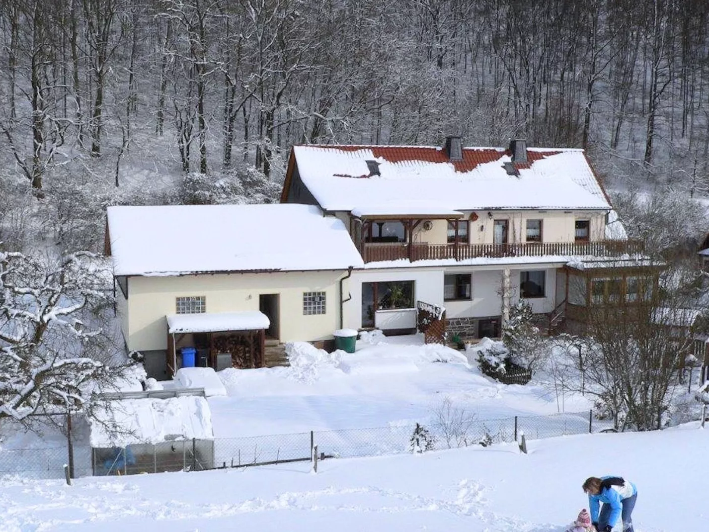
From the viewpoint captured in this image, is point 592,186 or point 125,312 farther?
point 592,186

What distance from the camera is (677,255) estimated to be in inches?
1233

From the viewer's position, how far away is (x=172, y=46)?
46439 mm

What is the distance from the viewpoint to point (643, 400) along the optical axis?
1767cm

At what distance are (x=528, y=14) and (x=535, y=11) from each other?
0.87 metres

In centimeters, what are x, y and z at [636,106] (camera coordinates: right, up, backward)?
(2422, 1369, -6505)

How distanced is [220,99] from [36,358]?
3412 centimetres

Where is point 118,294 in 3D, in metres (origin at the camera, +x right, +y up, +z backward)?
(-8.28, -1.00, -26.59)

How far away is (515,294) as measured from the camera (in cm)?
2976

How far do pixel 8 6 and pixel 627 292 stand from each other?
36.9 meters

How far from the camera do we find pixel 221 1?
43.6 m

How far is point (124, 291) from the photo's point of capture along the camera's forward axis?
2377 centimetres

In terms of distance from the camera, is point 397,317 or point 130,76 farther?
point 130,76

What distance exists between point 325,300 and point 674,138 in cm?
4612

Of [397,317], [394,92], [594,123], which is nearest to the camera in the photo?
[397,317]

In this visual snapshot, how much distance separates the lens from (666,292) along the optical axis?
18.9m

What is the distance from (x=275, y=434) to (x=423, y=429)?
3.39 meters

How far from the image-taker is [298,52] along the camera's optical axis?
43510 millimetres

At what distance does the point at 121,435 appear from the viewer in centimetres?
1470

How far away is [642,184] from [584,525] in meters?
47.2

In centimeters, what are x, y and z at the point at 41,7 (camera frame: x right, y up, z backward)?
(-1673, 1385, -4061)

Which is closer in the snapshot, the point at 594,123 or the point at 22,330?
the point at 22,330

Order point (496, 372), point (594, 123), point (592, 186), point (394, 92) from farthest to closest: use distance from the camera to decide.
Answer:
1. point (594, 123)
2. point (394, 92)
3. point (592, 186)
4. point (496, 372)
